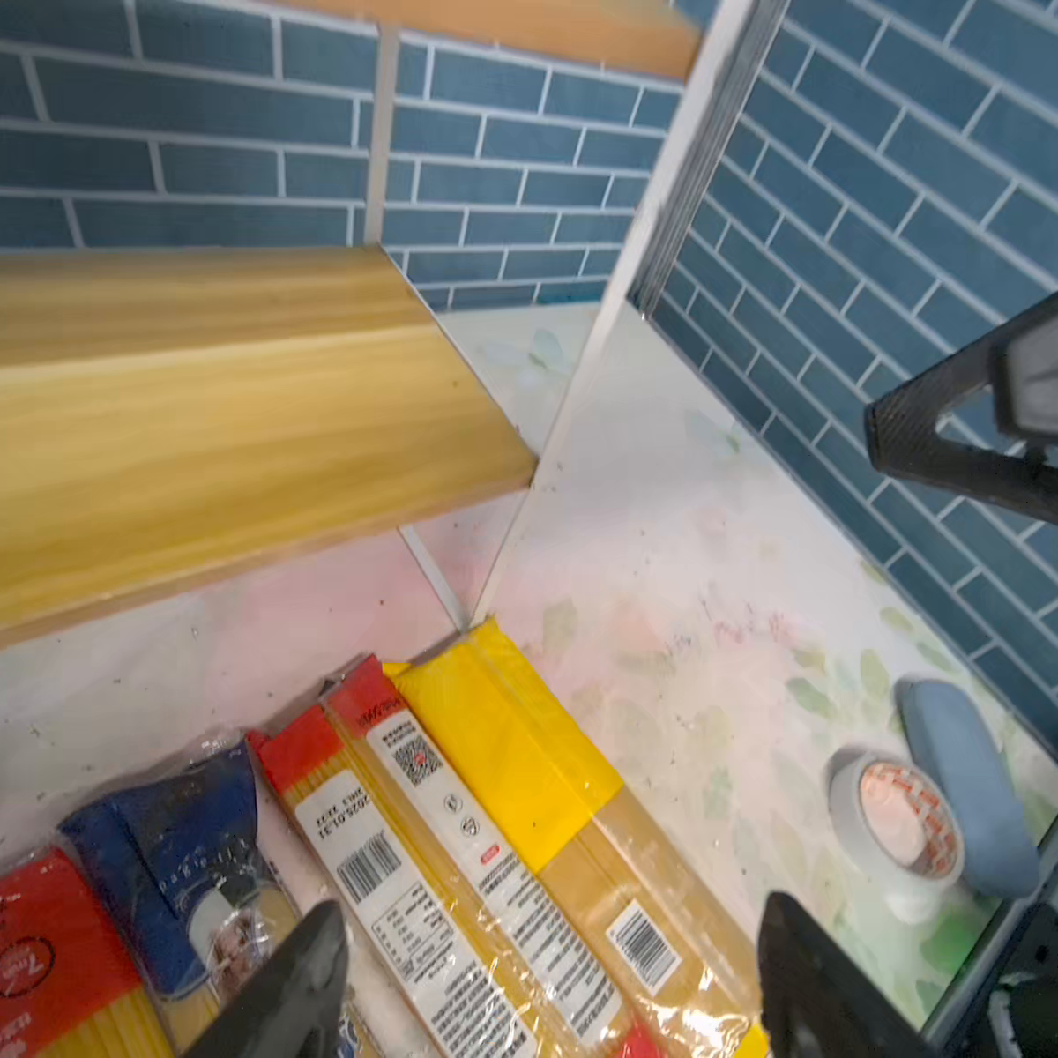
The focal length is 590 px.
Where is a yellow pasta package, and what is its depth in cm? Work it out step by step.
Location: (668, 942)
Edge pixels: (545, 889), (647, 813)
Span in pixels = sqrt((647 - 545)**2 + (889 - 813)**2) = 127 px
True span ~ 7.6 cm
Distance = focal length * true span / span in pixels = 590 * 7.6 / 127 = 35.3 cm
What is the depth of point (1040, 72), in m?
0.480
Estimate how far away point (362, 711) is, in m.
0.346
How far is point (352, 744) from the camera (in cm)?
33.2
